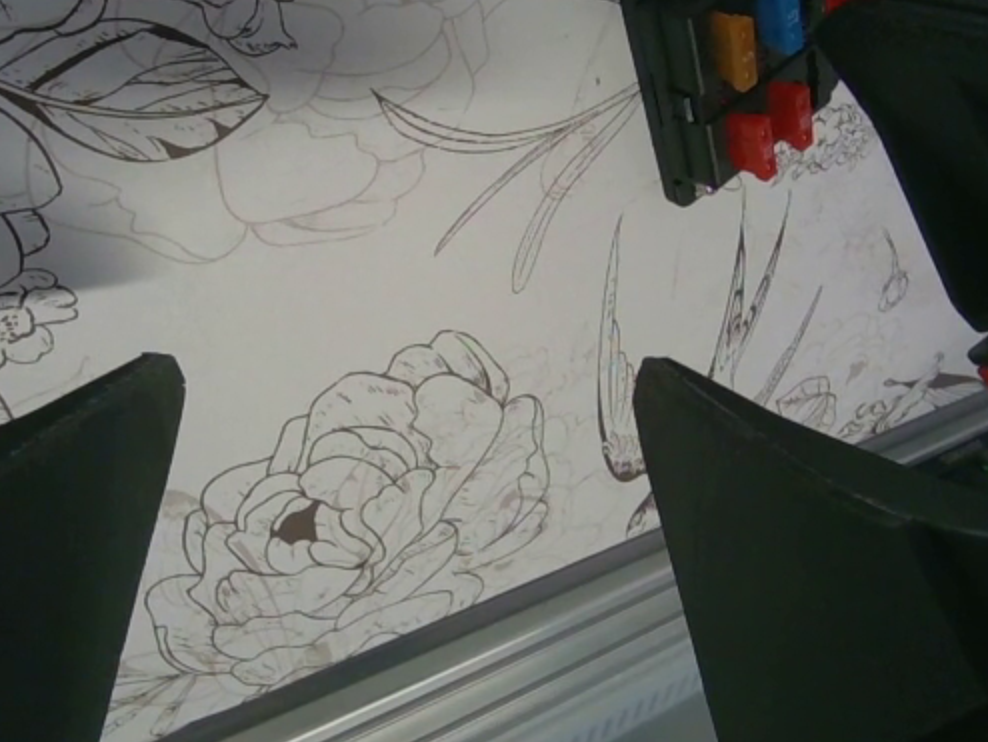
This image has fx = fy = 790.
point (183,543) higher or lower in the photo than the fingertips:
lower
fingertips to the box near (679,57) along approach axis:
9 centimetres
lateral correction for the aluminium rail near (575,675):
right
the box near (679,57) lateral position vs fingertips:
right: 7 centimetres
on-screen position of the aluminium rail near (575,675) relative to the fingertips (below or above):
below
